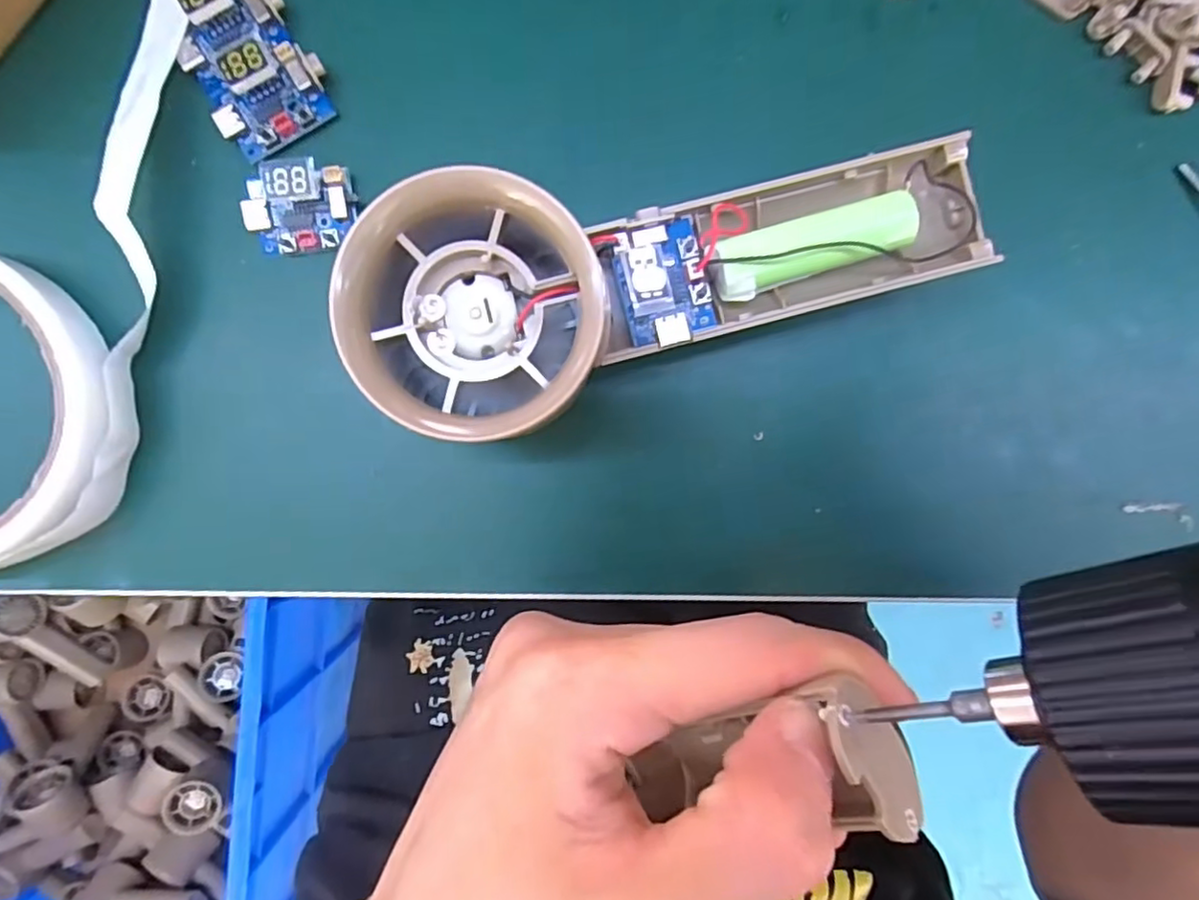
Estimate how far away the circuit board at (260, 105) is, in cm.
17.8
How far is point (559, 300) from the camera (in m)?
0.14
